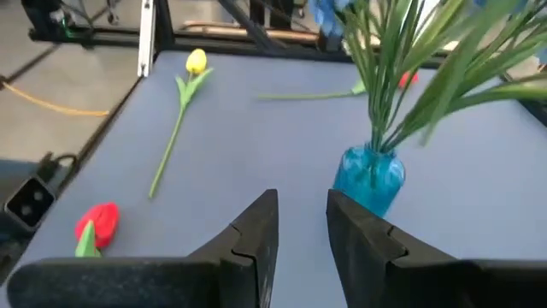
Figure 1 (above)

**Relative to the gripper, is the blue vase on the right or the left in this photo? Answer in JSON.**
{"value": "right"}

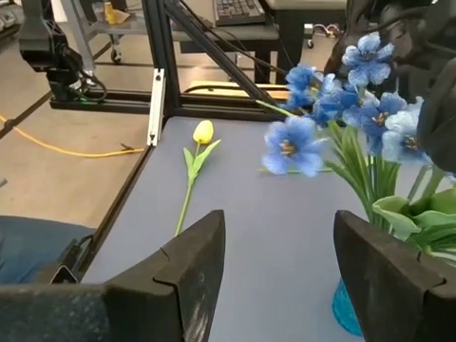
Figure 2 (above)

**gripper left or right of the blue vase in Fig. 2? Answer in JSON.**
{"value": "left"}

